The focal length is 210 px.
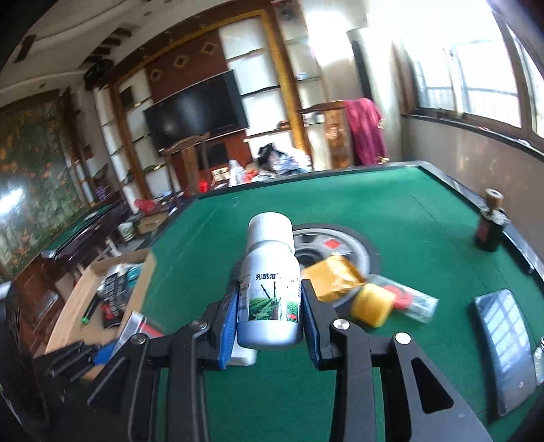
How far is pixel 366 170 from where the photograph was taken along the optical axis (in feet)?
1.960

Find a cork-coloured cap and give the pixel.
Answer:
[493, 199]

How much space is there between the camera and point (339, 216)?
1.336ft

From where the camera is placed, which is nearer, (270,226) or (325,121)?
(270,226)

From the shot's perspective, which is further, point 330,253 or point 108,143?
point 108,143

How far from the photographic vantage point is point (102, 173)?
2512mm

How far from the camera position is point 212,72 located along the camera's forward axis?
68.77 inches

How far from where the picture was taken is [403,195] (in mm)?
417

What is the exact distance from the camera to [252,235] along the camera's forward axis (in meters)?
0.127

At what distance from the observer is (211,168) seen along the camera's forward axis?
2339 mm

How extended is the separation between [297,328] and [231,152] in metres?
2.373

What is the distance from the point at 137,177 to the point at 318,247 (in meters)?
2.953

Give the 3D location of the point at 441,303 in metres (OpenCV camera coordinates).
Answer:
(0.209, 0.088, 0.179)

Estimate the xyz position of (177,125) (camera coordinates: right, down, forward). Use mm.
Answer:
(-1051, -1205, 2009)

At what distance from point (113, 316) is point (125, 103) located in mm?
3057

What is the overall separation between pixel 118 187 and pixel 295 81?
9.698ft

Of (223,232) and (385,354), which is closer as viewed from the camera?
(385,354)

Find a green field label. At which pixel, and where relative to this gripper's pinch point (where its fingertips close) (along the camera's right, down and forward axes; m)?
[270, 289], offset (-0.001, -0.008, -0.030)

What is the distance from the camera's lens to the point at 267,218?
0.129m
